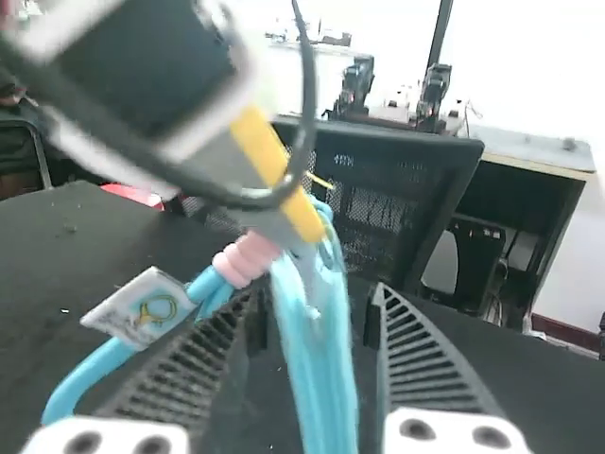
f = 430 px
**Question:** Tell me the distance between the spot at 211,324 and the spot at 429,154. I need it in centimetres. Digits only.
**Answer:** 42.8

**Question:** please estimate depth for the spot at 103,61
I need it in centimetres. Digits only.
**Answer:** 8.4

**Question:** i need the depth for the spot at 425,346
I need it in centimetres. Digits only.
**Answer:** 9.9

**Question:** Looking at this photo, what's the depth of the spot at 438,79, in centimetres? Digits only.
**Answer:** 109.6

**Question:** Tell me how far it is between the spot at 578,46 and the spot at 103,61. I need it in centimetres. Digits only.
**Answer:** 171.4

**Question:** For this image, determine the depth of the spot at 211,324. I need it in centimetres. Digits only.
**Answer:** 10.9

